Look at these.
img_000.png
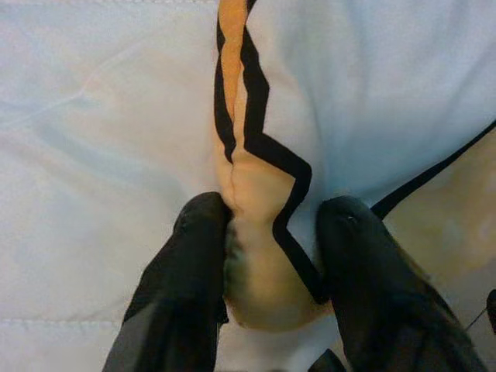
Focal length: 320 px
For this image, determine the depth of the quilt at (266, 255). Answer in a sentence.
I'd say 3.2 inches.

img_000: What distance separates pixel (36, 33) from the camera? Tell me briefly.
About 4.4 inches from the camera.

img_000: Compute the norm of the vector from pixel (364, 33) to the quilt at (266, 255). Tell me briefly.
2.6 inches or so.

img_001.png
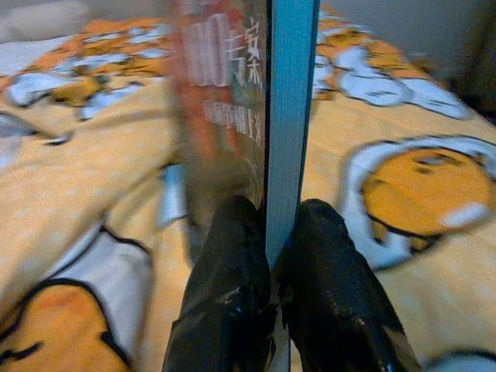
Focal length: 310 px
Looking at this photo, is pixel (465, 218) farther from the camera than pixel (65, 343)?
yes

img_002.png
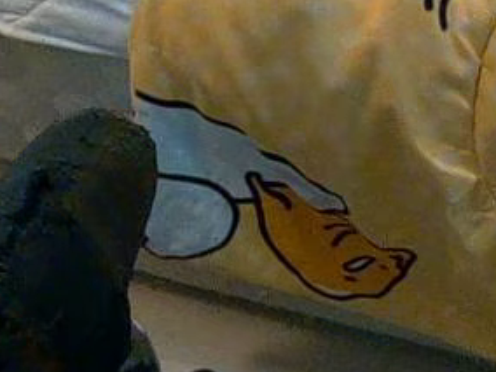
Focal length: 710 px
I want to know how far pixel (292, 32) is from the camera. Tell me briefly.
Approximately 16.0 inches.

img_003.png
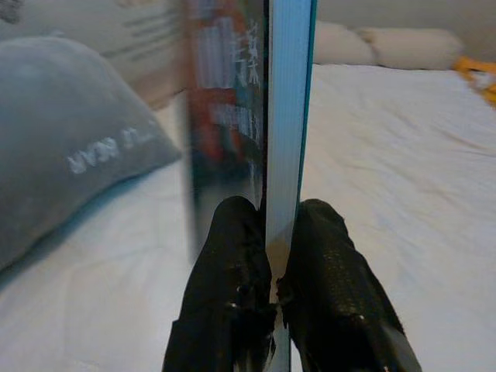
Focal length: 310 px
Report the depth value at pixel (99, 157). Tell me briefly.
Close to 14.0 inches.

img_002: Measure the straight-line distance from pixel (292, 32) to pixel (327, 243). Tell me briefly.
Approximately 8.6 inches.

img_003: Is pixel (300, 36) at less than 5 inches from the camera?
yes

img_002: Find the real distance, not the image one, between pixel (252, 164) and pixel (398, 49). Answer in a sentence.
That's roughly 7.4 inches.

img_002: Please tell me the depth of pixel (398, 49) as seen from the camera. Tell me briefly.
Roughly 14.8 inches from the viewpoint.

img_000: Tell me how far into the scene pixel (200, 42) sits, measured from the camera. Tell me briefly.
Depth: 3.8 inches.

